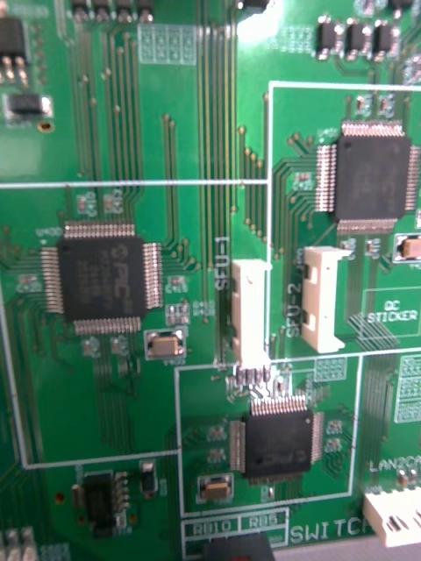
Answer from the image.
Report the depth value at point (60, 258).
That's 4.0 centimetres.
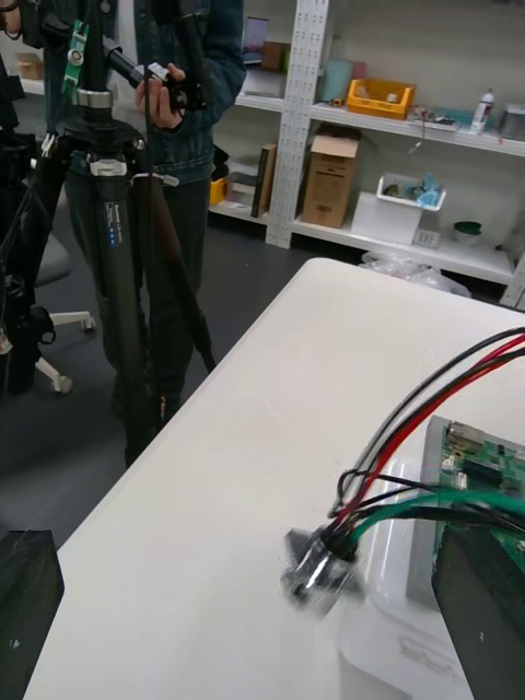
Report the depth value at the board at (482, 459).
That's 33.5 centimetres.
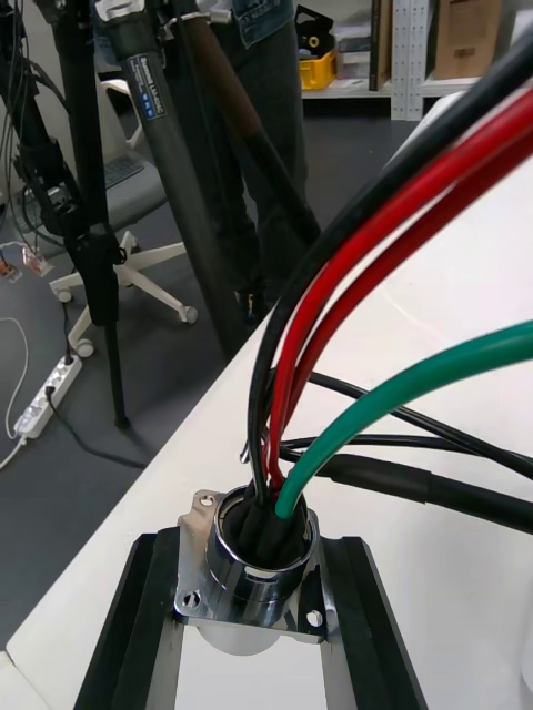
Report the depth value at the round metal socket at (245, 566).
That's 8.7 centimetres.
